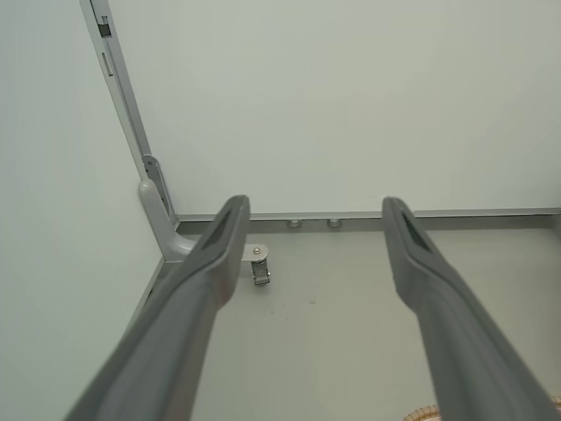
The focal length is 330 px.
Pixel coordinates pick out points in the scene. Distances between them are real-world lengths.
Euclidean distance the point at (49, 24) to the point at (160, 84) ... 22cm
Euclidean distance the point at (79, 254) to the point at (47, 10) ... 27cm
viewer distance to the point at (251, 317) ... 62cm
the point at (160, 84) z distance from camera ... 56cm
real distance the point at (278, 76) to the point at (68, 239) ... 39cm
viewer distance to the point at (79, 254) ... 42cm
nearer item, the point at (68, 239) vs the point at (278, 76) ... the point at (68, 239)
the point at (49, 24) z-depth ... 35cm
